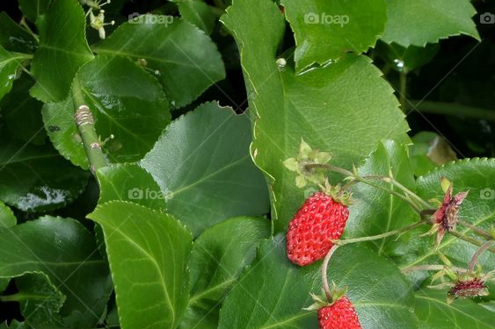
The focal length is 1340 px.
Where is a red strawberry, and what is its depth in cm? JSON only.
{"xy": [315, 228], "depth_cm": 27.3}
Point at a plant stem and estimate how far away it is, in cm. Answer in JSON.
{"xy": [87, 129], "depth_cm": 30.0}
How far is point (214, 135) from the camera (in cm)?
29.8
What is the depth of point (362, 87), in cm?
31.3
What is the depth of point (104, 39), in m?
0.314
